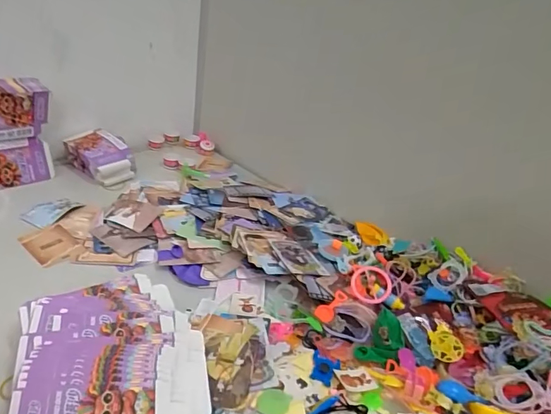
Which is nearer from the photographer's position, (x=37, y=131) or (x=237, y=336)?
(x=237, y=336)

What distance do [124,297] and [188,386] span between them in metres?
0.121

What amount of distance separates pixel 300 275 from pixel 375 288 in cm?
10.0

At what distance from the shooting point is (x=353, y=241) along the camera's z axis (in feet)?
2.182

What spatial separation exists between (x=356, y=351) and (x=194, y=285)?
0.726 feet

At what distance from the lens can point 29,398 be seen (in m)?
0.350

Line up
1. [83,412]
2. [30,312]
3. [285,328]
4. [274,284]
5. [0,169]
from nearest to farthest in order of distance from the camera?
[83,412] < [30,312] < [285,328] < [274,284] < [0,169]

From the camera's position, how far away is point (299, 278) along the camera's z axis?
560mm

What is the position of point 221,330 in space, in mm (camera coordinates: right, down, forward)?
(-63, 142, 485)

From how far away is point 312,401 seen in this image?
17.06 inches

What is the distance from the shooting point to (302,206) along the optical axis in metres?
0.762

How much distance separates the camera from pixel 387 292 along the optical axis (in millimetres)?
565

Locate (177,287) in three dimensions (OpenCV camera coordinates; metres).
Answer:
(-0.130, 0.106, 0.557)

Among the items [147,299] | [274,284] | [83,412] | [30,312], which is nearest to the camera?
[83,412]

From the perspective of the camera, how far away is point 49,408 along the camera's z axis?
35.0cm

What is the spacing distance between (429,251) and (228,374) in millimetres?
314

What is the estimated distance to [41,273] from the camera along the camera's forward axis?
0.595m

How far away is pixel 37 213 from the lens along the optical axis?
2.099 feet

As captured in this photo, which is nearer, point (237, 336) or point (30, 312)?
point (30, 312)

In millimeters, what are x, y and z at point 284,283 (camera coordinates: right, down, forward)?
(12, 105, 589)

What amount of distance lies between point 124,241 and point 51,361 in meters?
0.253

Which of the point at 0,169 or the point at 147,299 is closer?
the point at 147,299

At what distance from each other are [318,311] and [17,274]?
42.5 cm
